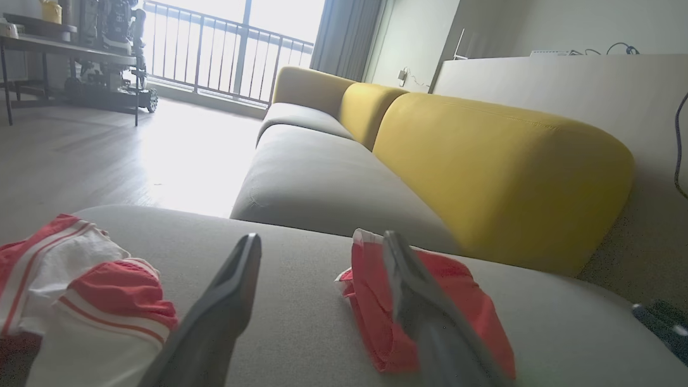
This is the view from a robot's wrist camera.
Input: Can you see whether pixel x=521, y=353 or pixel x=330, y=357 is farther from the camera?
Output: My answer is pixel x=521, y=353.
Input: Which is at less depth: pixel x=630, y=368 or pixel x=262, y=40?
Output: That's pixel x=630, y=368.
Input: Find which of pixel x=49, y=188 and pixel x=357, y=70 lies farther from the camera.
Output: That would be pixel x=357, y=70.
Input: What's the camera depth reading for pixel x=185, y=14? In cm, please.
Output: Pixel x=185, y=14 sits about 310.4 cm away.
